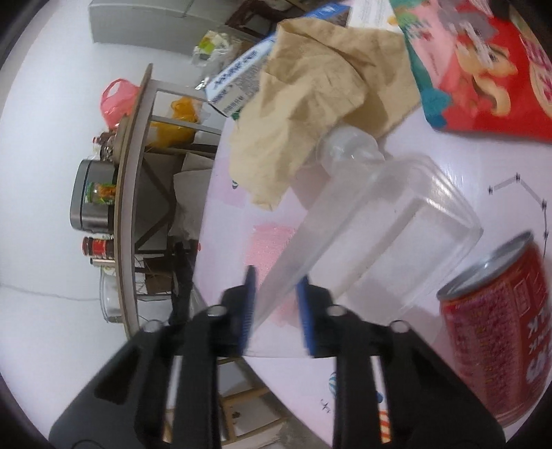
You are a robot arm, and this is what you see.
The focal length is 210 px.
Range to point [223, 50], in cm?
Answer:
109.7 centimeters
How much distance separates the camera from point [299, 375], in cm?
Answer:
20.9 centimeters
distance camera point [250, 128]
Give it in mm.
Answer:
178 millimeters
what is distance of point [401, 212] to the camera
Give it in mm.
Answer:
142 millimeters
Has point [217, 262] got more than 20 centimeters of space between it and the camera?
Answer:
yes
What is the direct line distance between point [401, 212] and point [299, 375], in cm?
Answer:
21.9 centimeters
